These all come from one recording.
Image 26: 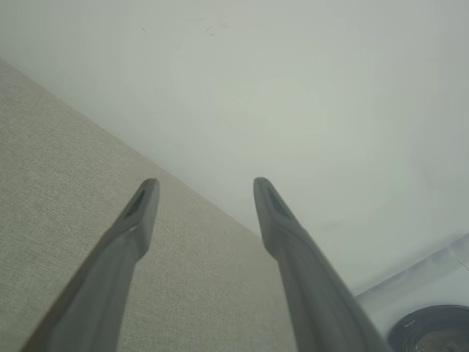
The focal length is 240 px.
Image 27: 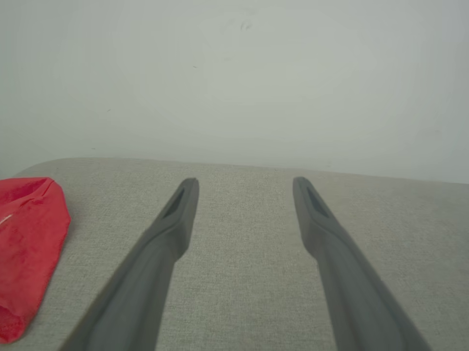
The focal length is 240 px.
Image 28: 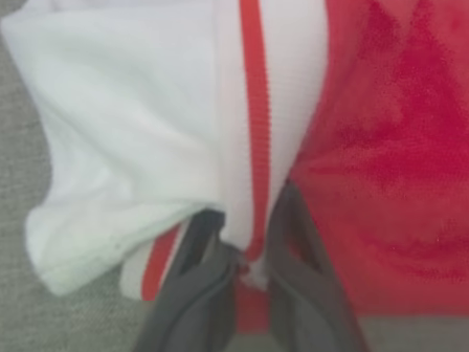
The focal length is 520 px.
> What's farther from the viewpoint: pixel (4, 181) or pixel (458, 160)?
pixel (4, 181)
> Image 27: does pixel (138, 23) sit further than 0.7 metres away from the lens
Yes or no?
no
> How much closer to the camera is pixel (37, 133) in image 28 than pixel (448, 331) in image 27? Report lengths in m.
0.059 metres
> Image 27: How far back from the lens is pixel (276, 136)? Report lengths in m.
0.611 metres
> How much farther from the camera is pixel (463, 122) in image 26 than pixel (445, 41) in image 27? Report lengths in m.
0.252 metres
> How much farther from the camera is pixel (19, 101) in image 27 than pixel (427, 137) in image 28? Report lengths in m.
0.472 metres
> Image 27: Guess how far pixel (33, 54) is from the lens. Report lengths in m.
0.537 metres
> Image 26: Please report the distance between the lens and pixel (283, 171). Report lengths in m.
0.716 metres
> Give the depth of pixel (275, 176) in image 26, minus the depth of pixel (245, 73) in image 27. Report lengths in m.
0.182 metres
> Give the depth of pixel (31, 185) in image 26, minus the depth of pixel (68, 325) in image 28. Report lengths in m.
0.089 metres
